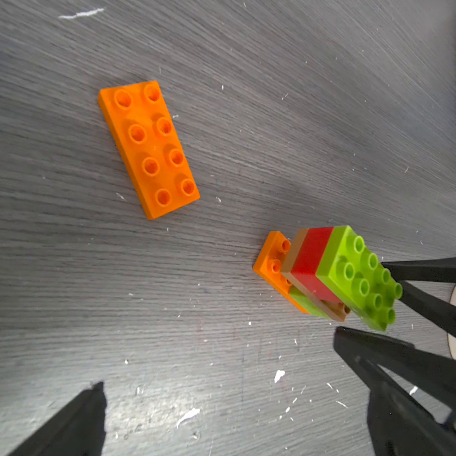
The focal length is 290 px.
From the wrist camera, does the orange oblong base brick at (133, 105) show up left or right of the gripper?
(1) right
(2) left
2
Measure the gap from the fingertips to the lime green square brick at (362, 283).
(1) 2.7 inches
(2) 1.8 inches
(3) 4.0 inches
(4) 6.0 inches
3
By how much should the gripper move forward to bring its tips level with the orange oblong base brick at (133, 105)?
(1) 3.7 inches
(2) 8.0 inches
1
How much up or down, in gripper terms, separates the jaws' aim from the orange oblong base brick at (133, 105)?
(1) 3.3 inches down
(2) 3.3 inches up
2
